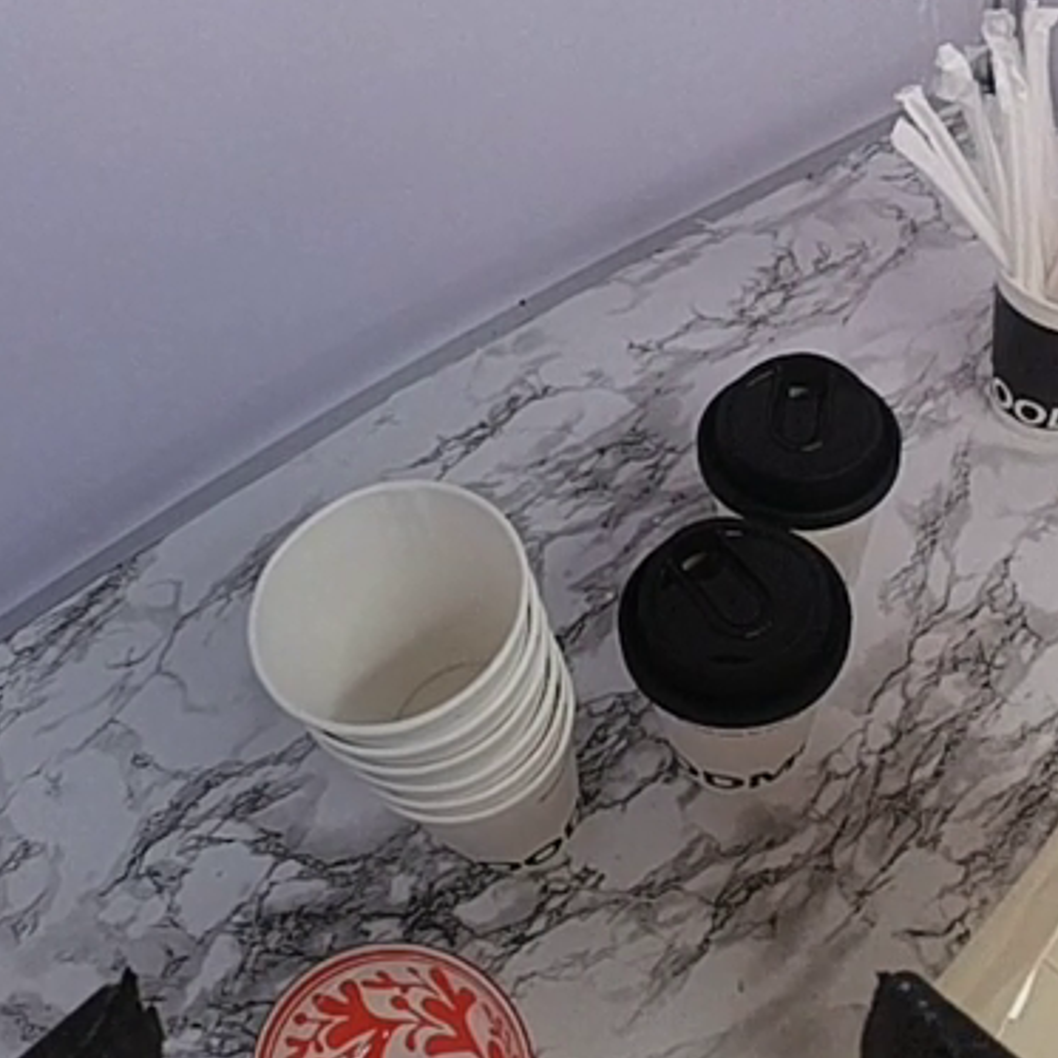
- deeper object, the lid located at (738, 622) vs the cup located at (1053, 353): the cup
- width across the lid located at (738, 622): 87 mm
